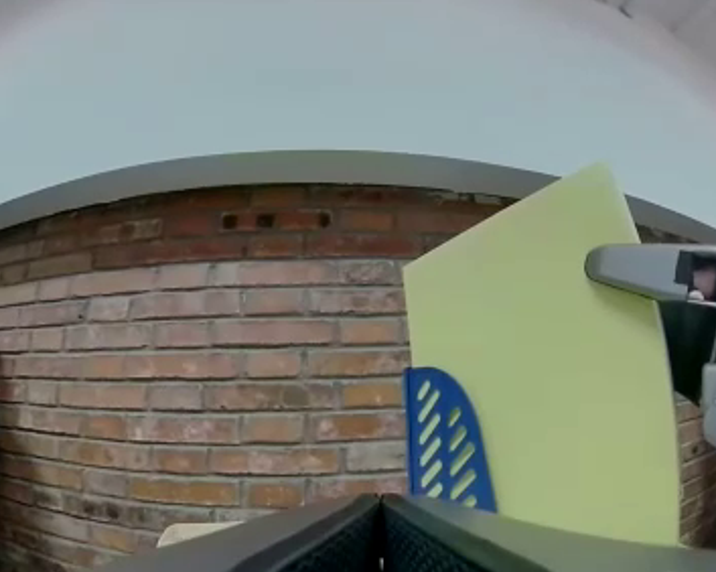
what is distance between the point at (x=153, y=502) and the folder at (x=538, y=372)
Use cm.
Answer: 65.5 cm
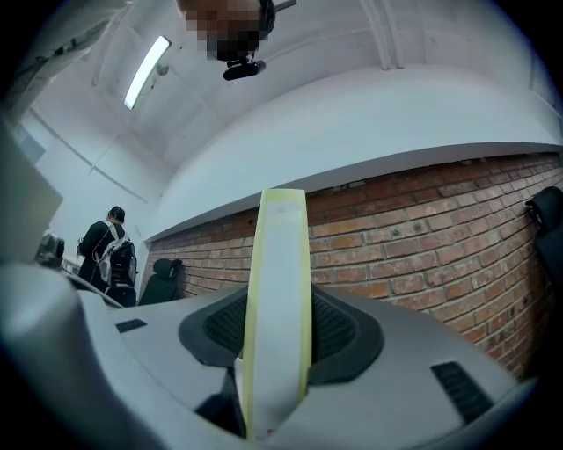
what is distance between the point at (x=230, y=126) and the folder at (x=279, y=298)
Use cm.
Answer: 215.1 cm
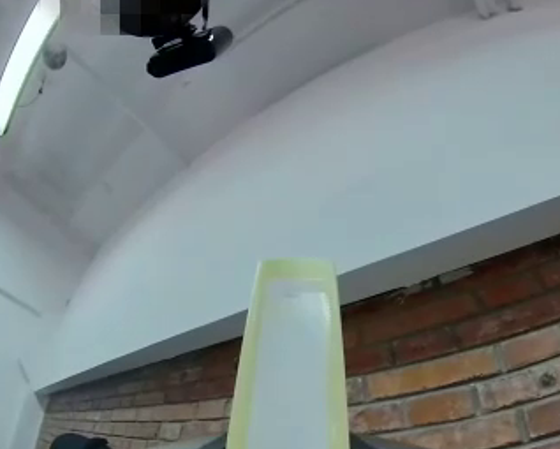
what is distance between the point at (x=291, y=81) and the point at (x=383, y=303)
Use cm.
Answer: 167.7 cm
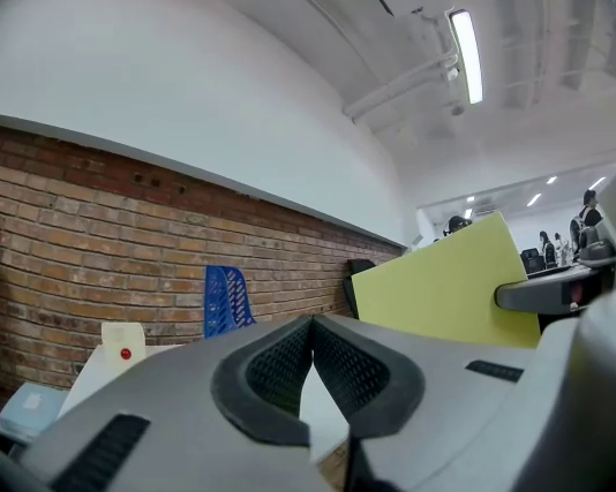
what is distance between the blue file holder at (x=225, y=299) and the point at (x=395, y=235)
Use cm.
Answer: 222.4 cm
